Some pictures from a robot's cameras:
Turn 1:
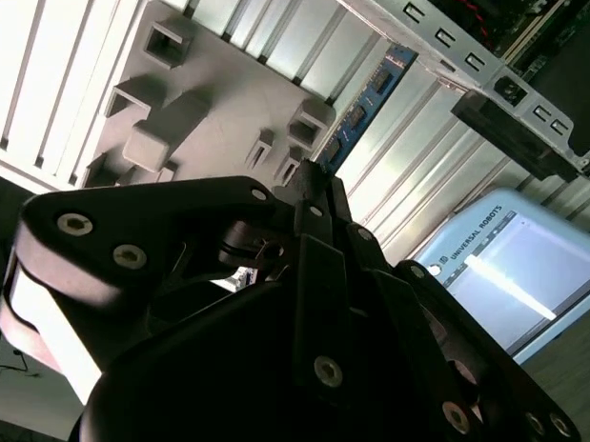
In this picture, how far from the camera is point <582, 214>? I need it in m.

0.442

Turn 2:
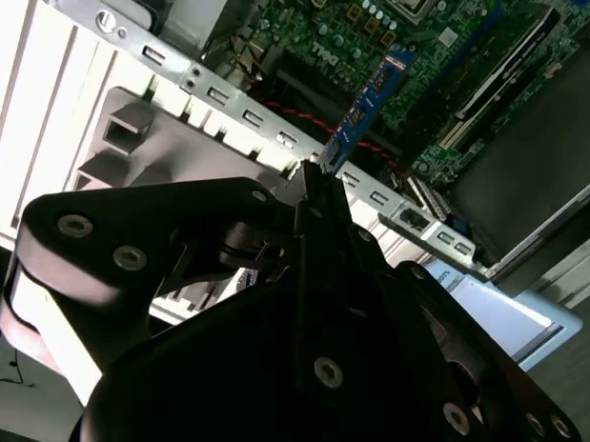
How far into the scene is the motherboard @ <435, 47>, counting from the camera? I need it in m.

0.327

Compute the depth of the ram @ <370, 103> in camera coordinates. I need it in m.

0.151

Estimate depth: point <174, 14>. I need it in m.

0.193

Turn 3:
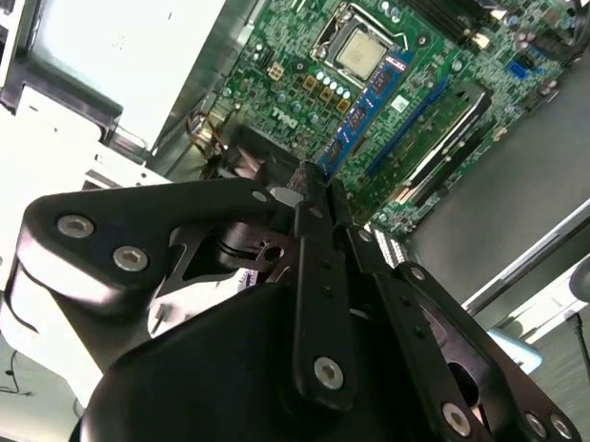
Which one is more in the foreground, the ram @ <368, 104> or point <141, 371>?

point <141, 371>

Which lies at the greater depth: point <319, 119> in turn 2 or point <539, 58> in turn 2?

point <539, 58> in turn 2

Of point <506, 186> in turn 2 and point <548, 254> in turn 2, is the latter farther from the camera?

No.

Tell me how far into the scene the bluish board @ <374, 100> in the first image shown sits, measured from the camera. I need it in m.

0.154

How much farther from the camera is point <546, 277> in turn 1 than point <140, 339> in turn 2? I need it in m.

0.389

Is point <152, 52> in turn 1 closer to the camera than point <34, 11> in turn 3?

No.

